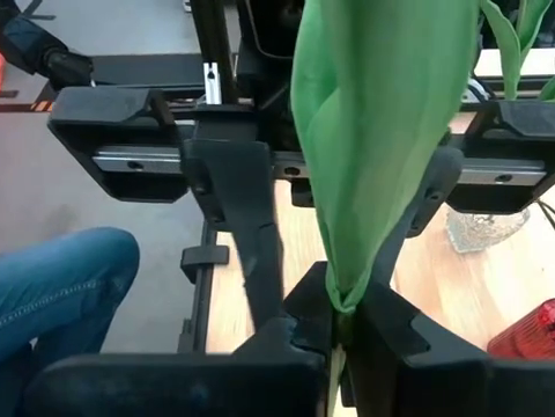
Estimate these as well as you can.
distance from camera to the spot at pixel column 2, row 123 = 1896 millimeters.
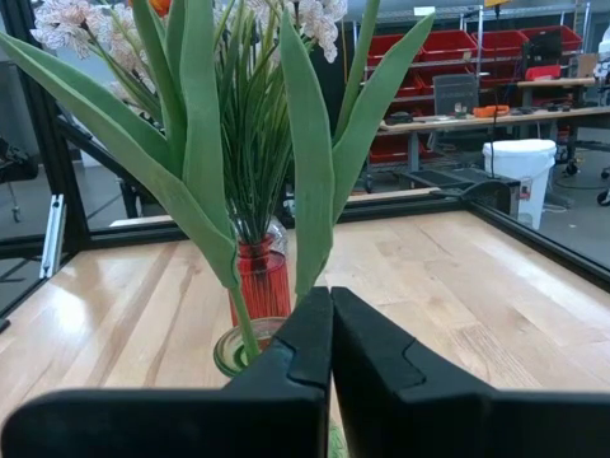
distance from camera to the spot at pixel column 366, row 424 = 72 millimeters.
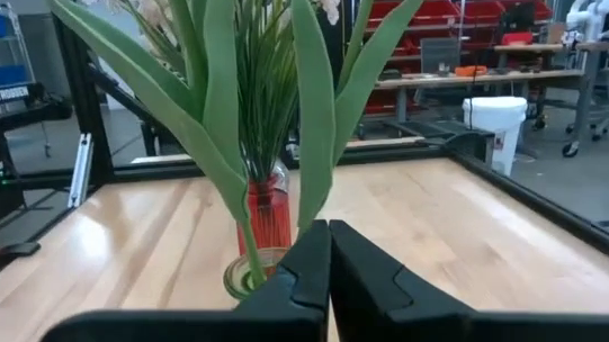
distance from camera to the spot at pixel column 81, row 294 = 393 millimeters.
